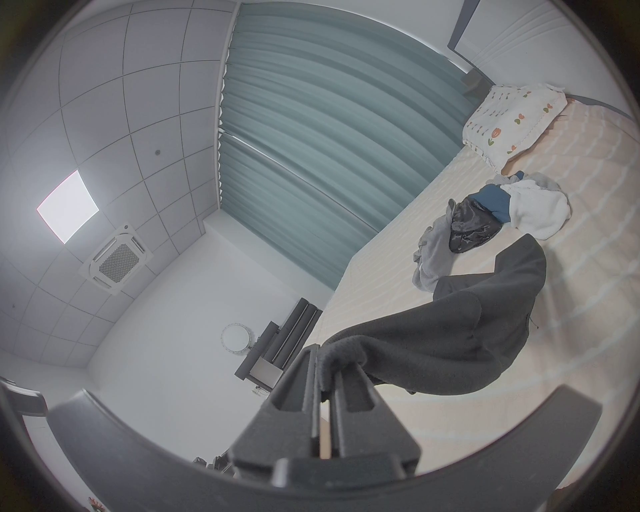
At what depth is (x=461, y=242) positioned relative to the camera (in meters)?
0.434

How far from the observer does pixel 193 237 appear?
292.4 centimetres

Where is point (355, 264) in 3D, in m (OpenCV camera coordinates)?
(0.342, 0.074, 1.608)

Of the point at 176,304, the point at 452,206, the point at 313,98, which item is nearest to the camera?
the point at 452,206

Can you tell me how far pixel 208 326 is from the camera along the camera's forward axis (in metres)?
2.473

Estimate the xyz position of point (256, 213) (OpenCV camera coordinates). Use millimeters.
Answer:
(-1067, -720, 2762)

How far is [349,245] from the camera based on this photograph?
2291 millimetres

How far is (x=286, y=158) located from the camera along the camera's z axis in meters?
1.808

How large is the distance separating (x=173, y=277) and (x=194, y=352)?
4.538ft

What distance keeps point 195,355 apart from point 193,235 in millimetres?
2183

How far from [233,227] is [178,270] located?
52.76 inches

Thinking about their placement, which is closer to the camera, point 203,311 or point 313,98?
point 313,98

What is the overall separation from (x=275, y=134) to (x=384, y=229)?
1561mm

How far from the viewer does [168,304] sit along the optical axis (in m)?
2.346

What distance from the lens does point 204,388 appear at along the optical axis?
6.522 feet

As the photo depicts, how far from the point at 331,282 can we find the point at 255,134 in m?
2.571

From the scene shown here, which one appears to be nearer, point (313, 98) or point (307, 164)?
point (313, 98)

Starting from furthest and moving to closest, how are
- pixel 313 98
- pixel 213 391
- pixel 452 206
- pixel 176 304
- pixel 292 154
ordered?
pixel 176 304 > pixel 213 391 > pixel 292 154 > pixel 313 98 > pixel 452 206

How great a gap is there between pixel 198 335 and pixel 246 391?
120.3 centimetres

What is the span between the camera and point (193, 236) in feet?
9.444

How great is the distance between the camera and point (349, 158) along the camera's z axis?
151.5cm

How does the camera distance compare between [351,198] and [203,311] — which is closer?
[351,198]

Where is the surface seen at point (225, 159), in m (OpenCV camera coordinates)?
(-1.438, -1.483, 2.212)
